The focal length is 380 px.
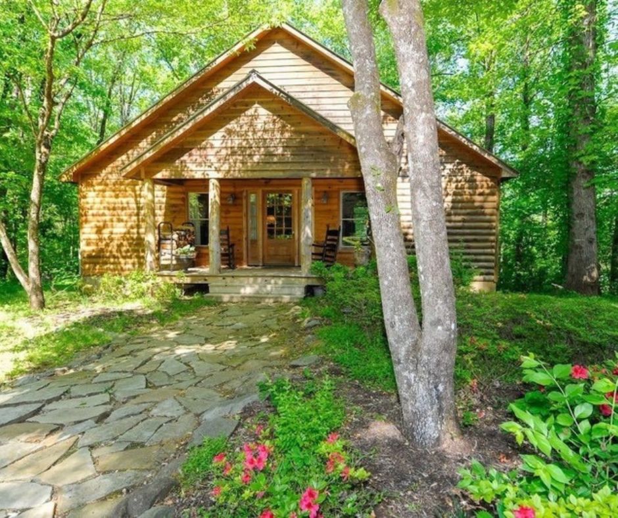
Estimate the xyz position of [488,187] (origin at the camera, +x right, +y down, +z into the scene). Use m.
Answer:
(4.32, -1.73, 9.27)

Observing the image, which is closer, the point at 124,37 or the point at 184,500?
the point at 184,500

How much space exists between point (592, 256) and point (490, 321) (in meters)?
8.37

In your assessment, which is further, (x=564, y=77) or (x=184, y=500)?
(x=564, y=77)

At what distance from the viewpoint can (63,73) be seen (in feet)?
26.4

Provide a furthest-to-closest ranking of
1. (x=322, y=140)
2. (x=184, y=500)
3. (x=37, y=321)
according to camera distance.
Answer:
1. (x=322, y=140)
2. (x=37, y=321)
3. (x=184, y=500)

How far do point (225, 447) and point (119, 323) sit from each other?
495 centimetres

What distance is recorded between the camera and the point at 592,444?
201cm

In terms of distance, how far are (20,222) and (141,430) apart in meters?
14.3

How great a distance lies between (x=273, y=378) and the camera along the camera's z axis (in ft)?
13.2

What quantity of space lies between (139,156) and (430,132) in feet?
26.0

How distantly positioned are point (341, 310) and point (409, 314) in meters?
2.62

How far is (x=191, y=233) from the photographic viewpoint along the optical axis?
11031 mm

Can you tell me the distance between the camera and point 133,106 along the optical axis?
923 inches

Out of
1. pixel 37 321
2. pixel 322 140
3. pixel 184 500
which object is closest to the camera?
pixel 184 500

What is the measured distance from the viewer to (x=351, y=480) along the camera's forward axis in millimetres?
2203

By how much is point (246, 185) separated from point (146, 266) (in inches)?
150

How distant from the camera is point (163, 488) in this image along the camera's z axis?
8.23ft

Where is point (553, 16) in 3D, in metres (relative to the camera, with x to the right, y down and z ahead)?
(6.09, -6.05, 9.59)

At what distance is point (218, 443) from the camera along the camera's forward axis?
2.82 metres

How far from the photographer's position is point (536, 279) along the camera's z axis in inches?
531

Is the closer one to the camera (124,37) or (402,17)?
(402,17)

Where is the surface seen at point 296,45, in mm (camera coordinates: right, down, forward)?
(-326, -5734, 10312)
